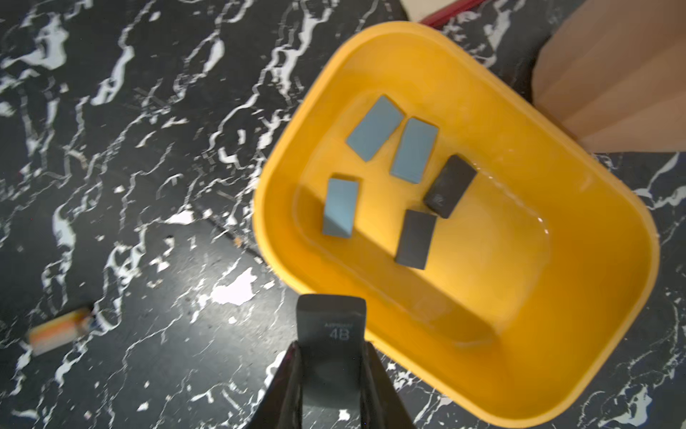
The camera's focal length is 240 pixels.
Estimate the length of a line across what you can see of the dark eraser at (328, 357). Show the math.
True size ≈ 4.5 cm
Opposite edges: (325, 407), (332, 295)
Size in pixels = √((332 - 325)² + (407 - 295)²) = 112 px
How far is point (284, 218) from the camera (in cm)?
18.1
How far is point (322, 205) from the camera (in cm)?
20.3
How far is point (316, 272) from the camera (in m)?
0.176
